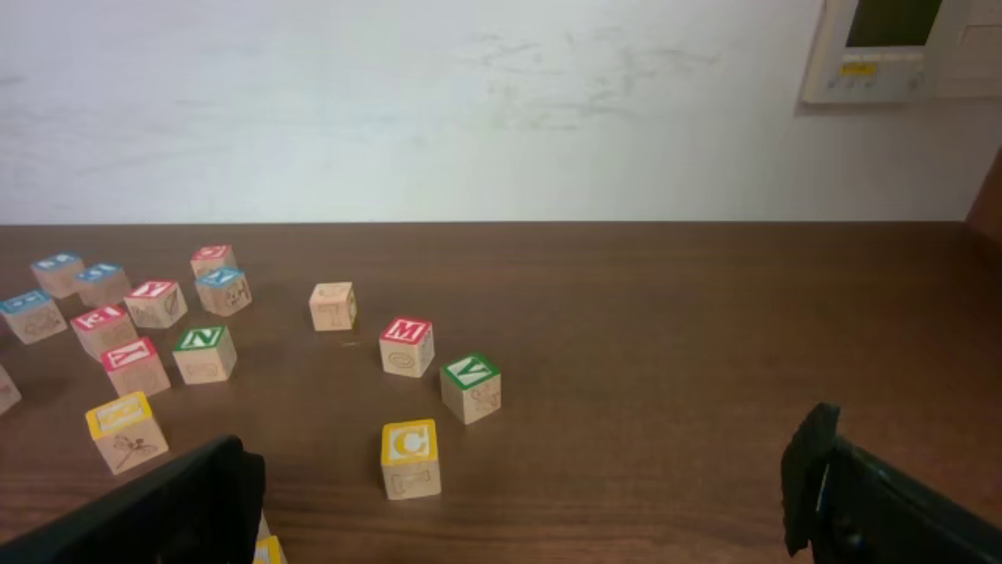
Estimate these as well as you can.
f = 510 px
Using top-left origin pixel coordinates, which of the block seen at <409, 339> or the wooden cube seen at <412, 478> has the maximum vertical coordinate?
A. the wooden cube B. the block
Answer: A
If fog creeps into the image from the bottom edge, which of the block seen at <409, 339> or the wooden cube seen at <412, 478> is swallowed first?
A. the block B. the wooden cube
Answer: B
